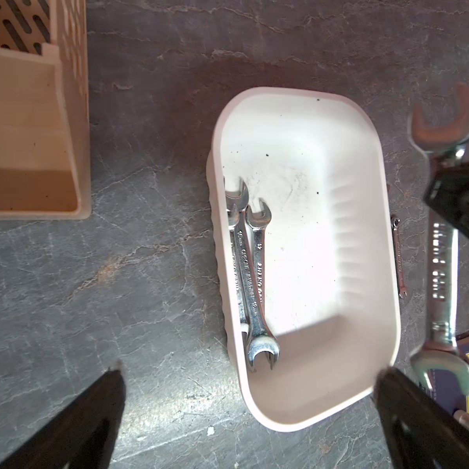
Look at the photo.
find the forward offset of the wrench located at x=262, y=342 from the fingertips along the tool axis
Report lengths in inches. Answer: ~4.5 inches.
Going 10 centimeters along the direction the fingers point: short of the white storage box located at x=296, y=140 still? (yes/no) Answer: Yes.
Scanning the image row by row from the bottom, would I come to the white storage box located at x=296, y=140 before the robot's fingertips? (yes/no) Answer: No.
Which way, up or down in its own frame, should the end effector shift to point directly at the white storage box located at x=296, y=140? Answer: Up.
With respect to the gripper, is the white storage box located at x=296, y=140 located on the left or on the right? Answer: Right.
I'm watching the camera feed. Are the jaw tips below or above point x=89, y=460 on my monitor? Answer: Above.
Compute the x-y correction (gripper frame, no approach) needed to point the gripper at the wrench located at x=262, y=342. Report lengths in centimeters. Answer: 1.1 centimeters right and 10.8 centimeters down.
